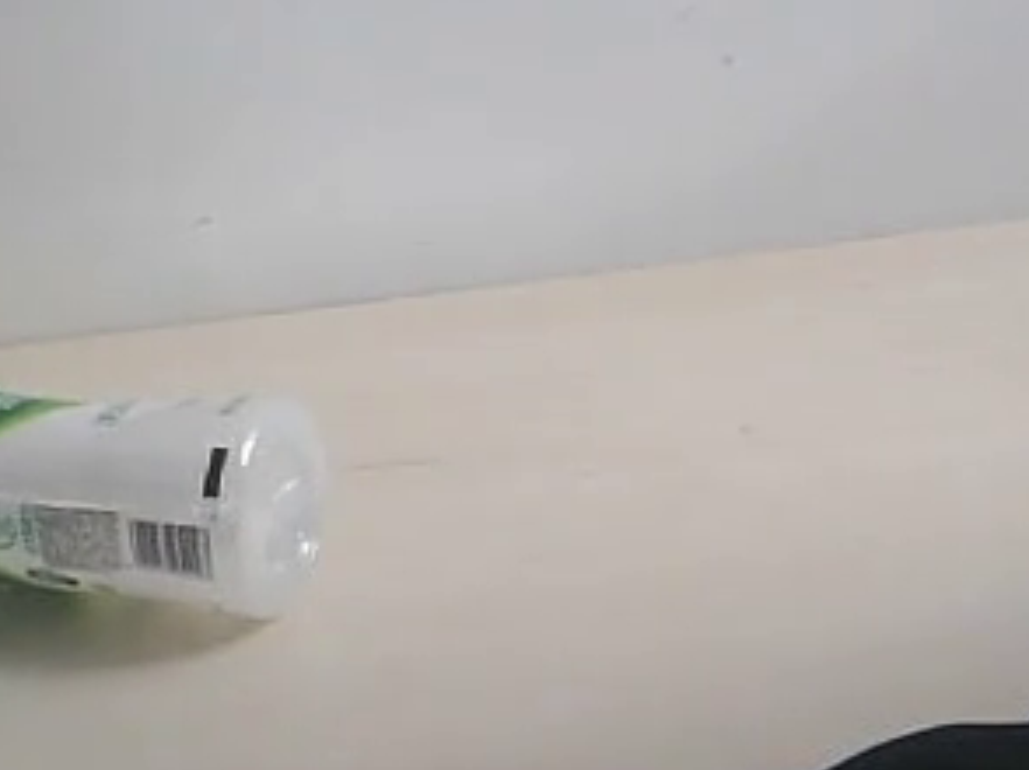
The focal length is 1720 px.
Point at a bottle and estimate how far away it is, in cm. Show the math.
Position in the image: (176, 498)
Opposite edges: (35, 588), (54, 400)
Apparent size = √((54 - 35)² + (588 - 400)²) = 189 px
Actual size ≈ 5.2 cm
Distance = focal length × actual size / apparent size = 1720 × 5.2 / 189 = 47.3 cm
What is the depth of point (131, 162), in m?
0.671
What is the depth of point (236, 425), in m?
0.447
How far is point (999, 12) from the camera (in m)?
0.635
